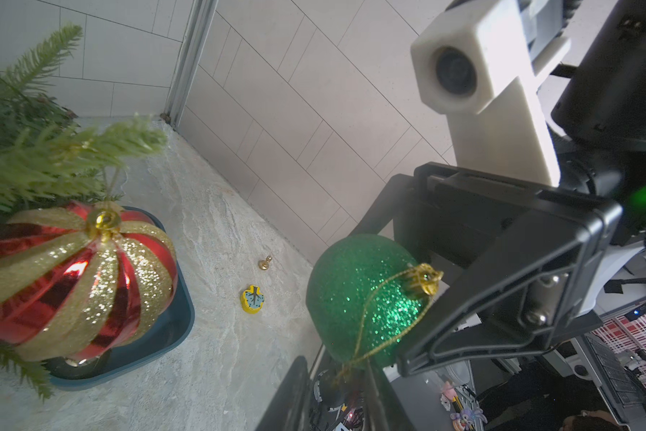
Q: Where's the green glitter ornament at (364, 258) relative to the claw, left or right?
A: Right
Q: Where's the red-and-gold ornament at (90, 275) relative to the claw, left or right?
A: Left
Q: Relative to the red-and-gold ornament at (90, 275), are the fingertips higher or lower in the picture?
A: Lower
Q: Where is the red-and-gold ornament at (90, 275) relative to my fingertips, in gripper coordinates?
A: Left: 4.1 in; up: 0.9 in; forward: 0.8 in
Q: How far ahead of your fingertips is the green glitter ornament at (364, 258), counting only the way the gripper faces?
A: 0.9 in
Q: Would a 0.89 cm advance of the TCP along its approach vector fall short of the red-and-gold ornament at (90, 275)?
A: Yes
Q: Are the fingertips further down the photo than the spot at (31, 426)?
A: No
